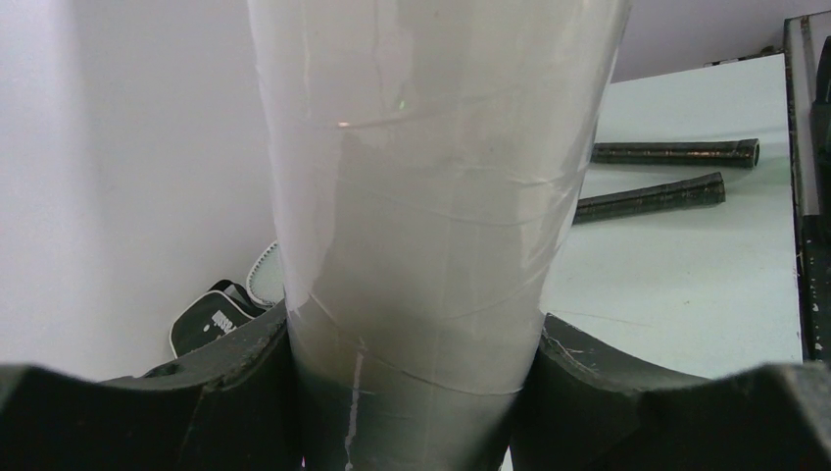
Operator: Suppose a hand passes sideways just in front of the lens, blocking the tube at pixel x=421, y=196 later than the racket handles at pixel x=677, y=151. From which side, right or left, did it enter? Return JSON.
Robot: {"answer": "right"}
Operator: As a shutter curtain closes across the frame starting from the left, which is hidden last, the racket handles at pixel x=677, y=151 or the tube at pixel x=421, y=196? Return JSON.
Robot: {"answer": "the racket handles"}
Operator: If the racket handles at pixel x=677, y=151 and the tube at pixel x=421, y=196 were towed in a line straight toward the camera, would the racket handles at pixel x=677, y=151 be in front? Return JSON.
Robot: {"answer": "no"}
